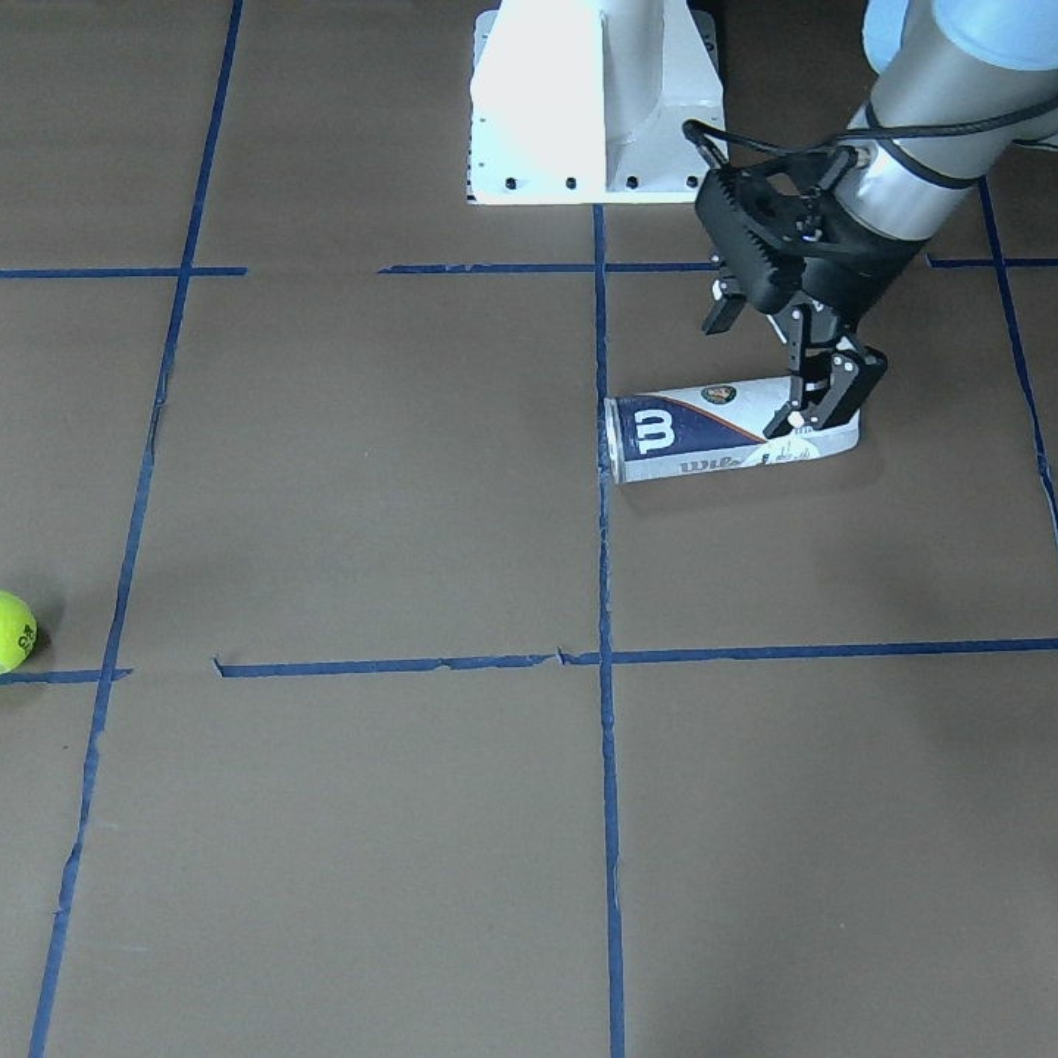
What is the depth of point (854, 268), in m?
0.576
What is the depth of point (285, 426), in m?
0.908
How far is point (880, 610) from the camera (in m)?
0.862
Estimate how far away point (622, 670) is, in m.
0.826
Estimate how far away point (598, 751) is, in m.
0.803
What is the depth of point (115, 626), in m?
0.824
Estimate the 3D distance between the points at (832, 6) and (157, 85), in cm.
73.9
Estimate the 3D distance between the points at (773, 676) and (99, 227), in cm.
77.8
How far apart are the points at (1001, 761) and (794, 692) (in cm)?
17.3
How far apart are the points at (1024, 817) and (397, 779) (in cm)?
49.0
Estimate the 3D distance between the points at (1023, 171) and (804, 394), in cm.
58.8
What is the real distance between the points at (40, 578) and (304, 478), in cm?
22.5
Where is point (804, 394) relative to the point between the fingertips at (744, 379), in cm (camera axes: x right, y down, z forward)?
3.4, 1.9, -6.2
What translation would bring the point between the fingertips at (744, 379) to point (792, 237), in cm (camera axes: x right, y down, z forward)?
1.3, -4.7, -17.7
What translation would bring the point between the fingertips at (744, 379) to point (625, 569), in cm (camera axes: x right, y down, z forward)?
-9.1, 13.7, 15.7
